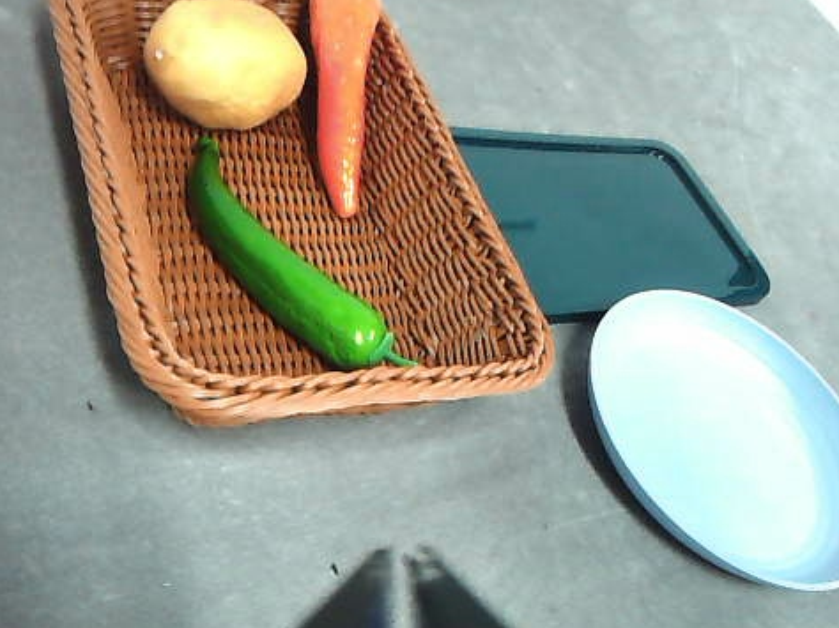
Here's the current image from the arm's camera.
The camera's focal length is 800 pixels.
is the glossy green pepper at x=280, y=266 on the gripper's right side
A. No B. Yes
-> A.
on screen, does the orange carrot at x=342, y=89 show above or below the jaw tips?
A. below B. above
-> B.
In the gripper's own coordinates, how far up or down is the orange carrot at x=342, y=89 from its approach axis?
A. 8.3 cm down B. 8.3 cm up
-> B.
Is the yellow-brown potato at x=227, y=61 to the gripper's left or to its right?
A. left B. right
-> A.
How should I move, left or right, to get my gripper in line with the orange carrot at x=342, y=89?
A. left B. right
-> A.
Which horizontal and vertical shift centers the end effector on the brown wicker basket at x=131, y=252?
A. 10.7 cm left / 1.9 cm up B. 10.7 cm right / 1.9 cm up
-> A.
